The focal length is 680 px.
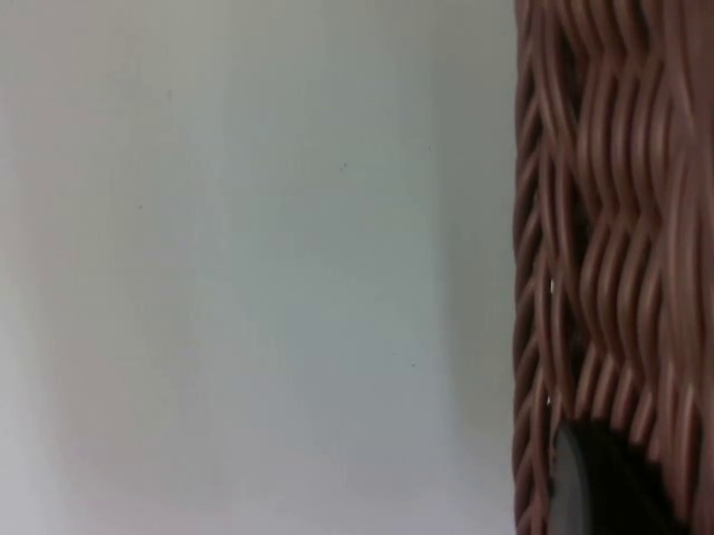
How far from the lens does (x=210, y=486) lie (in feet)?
0.875

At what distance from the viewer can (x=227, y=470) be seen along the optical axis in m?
0.269

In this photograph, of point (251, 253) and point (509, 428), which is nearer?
point (251, 253)

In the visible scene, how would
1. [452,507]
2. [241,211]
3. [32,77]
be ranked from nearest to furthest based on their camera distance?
[32,77]
[241,211]
[452,507]

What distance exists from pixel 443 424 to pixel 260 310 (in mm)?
103

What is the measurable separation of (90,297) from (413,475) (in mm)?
157

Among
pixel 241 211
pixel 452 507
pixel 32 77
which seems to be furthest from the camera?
pixel 452 507

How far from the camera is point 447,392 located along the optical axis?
1.014ft

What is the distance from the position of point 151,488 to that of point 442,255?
0.151 metres

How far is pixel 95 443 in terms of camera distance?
247 millimetres

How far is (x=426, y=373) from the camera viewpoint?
303mm

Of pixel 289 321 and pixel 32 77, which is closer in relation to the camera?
pixel 32 77

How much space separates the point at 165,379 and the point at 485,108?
0.177 metres

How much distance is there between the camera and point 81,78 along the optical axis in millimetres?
234

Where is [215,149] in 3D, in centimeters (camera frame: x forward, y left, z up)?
(25.5, 5.4, 4.8)

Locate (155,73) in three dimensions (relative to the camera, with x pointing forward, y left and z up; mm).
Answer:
(243, 73, 73)

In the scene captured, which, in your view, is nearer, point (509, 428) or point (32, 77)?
point (32, 77)

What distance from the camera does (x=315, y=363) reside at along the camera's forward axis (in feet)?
0.918

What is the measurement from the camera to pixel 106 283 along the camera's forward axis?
0.243 m

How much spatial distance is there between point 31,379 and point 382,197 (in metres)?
0.148

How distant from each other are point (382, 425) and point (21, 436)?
5.48 inches

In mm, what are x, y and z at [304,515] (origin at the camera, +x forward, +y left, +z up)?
(285, 24, -98)

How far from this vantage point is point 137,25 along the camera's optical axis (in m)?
0.239
